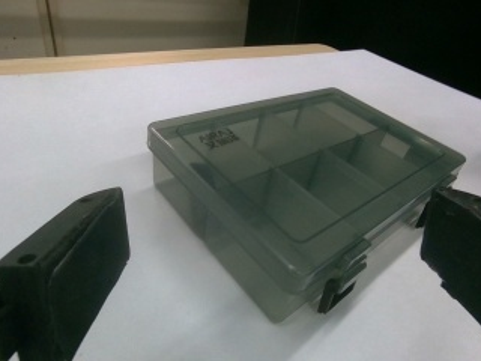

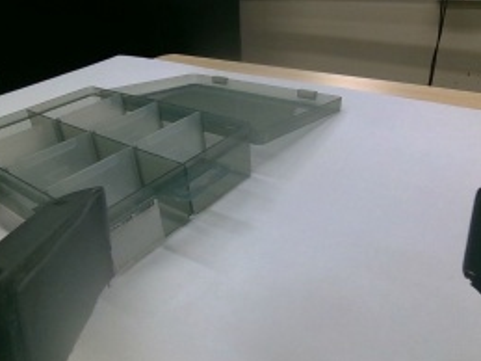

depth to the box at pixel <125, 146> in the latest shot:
27 centimetres
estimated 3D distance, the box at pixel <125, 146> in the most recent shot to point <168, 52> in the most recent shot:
96 centimetres
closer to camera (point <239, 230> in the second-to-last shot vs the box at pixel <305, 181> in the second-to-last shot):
point <239, 230> in the second-to-last shot
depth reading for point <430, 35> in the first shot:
98 centimetres
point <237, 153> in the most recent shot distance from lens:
27 centimetres
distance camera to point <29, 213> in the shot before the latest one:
19 centimetres
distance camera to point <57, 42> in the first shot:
128 centimetres
